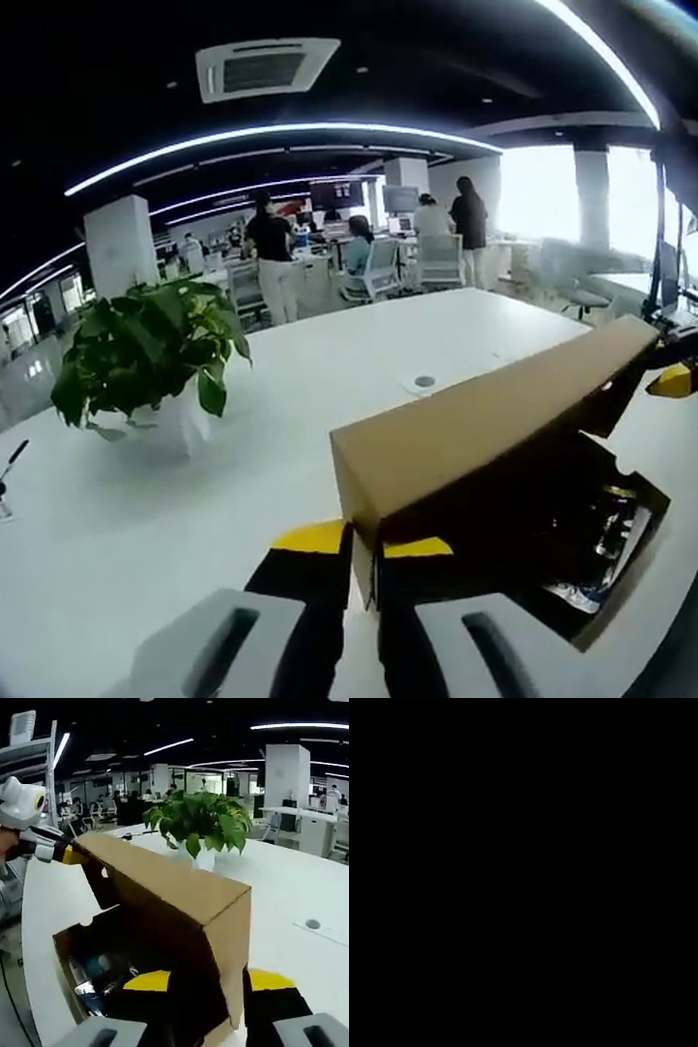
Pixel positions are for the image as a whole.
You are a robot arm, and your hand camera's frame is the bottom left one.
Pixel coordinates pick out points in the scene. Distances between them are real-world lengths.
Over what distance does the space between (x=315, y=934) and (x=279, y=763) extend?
5.63m

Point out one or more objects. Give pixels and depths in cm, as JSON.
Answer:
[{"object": "shoe box", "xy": [106, 962], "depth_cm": 32.2}]

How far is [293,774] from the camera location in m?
4.19

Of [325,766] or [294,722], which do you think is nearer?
[294,722]

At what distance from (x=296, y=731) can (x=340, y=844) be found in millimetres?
3211

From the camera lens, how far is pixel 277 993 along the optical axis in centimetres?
6.9

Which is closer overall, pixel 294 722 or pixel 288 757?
pixel 294 722

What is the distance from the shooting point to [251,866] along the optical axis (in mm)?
758

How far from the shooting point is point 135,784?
625.1 cm

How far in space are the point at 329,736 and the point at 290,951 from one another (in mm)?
5199

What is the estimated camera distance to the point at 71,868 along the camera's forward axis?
91.2cm

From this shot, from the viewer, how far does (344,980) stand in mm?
233

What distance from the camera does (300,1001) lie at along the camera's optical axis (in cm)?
5.9

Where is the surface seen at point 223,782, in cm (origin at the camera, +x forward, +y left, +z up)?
(584.1, -145.7, 285.3)

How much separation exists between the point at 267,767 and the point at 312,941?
18.927ft

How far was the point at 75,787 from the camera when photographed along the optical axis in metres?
5.55

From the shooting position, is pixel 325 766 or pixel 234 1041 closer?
pixel 234 1041

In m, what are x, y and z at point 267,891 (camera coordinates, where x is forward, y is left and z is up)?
(0.573, -0.281, -0.055)
